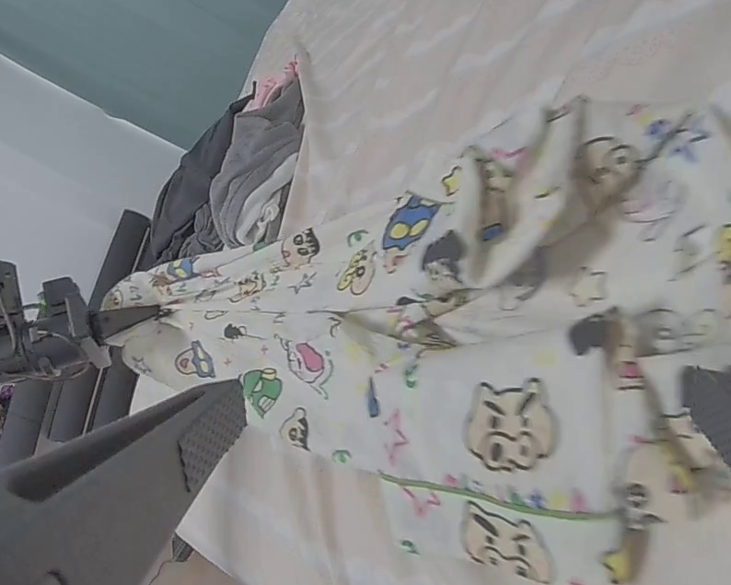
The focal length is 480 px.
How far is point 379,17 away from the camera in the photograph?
2.018 ft

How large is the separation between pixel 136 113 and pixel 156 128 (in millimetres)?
142

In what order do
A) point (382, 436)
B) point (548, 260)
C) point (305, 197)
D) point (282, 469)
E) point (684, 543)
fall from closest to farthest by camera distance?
point (684, 543) → point (548, 260) → point (382, 436) → point (282, 469) → point (305, 197)

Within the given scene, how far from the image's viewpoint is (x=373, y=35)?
60.4cm

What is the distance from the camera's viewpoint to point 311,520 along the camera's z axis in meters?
0.37

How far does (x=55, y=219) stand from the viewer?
7.497 feet

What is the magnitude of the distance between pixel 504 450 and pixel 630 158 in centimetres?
14.6

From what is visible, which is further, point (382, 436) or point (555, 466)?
point (382, 436)

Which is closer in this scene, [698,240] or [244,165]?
[698,240]

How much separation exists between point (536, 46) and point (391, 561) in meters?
0.36

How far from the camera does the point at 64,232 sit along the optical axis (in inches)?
91.06

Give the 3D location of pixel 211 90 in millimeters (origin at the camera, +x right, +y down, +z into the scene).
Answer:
(-798, -950, 2210)

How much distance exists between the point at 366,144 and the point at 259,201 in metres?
0.21

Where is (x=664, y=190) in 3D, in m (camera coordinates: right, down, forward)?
(0.134, -0.040, 0.185)

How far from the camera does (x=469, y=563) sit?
0.798 ft

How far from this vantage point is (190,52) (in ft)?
6.55

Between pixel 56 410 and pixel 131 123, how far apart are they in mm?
1515

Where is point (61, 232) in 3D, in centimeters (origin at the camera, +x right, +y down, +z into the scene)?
(-156.8, -22.0, 230.4)

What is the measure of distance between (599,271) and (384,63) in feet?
1.40

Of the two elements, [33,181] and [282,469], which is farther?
[33,181]

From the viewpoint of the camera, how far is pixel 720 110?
0.17m

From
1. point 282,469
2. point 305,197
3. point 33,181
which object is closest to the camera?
point 282,469

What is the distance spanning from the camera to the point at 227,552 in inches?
19.30
